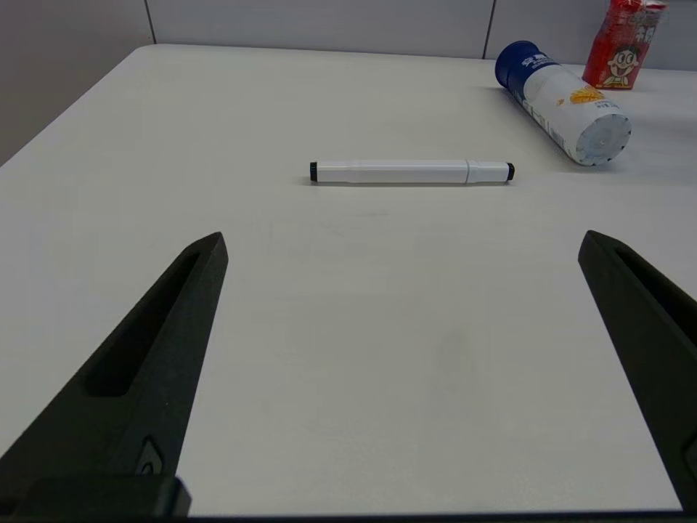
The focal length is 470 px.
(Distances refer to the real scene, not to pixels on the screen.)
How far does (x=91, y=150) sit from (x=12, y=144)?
1.303 ft

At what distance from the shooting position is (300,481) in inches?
6.96

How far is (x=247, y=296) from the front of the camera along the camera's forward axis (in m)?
0.25

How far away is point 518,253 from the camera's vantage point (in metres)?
0.28

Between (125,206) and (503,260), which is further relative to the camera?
(125,206)

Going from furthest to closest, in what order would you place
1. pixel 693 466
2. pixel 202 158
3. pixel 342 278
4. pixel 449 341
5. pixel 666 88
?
pixel 666 88 > pixel 202 158 > pixel 342 278 > pixel 449 341 > pixel 693 466

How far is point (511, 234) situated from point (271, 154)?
0.19 m

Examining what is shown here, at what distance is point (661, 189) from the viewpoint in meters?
0.35

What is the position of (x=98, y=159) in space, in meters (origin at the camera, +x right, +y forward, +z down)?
(-0.186, 0.360, -0.076)

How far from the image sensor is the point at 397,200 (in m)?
0.33

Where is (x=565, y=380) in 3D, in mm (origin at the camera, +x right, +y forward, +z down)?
(102, 212, 56)

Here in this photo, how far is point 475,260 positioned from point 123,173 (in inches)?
9.99

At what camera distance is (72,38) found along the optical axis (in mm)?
571

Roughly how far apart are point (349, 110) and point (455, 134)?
0.340 feet

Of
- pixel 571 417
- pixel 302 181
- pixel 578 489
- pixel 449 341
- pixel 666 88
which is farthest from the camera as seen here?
pixel 666 88

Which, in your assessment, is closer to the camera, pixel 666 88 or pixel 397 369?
pixel 397 369

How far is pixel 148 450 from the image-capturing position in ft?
0.24

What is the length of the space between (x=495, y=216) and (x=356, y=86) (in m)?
0.25

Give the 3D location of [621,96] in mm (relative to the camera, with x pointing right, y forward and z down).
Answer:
(300, 498, -182)

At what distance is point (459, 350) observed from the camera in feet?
0.74

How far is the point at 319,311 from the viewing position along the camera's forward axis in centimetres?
24.5

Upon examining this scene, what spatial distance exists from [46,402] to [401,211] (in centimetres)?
22.0

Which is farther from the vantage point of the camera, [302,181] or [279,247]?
[302,181]
